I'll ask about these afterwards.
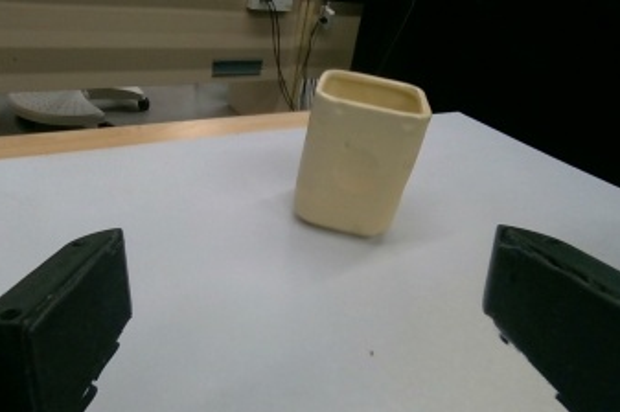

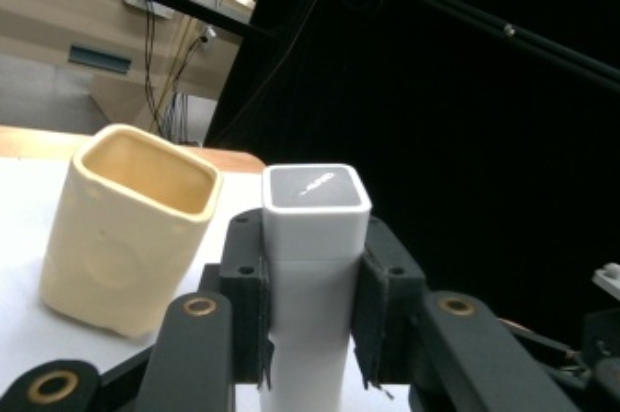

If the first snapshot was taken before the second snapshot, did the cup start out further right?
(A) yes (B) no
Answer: A
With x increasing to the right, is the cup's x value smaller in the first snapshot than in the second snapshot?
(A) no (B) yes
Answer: A
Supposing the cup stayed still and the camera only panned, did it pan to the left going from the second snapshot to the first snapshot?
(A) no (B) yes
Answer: B
